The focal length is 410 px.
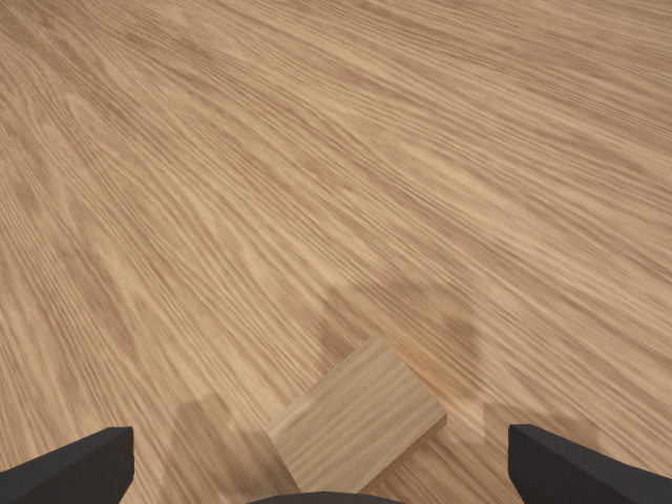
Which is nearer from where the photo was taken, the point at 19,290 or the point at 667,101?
the point at 667,101

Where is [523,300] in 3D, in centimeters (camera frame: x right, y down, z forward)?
(7.9, 2.1, 17.2)

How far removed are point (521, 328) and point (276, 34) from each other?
264mm

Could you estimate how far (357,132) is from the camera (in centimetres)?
23.7

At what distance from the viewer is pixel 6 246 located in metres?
0.266

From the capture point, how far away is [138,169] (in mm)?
269

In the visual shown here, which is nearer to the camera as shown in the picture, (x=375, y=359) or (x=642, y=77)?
(x=375, y=359)

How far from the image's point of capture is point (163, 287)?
220 millimetres

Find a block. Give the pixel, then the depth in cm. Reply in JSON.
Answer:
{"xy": [356, 422], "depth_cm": 13.2}

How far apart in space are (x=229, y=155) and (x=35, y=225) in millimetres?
140

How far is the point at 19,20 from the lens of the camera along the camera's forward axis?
421 mm

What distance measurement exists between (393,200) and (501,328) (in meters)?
0.082

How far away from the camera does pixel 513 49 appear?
0.779ft

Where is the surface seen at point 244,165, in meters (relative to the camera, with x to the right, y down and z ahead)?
(-0.056, -0.053, 0.248)

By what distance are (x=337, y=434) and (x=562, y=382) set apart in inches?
3.50

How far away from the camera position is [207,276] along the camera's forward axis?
21.6cm

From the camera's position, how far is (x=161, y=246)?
0.234 metres

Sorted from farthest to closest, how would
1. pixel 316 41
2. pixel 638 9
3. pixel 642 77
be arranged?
pixel 316 41 → pixel 638 9 → pixel 642 77
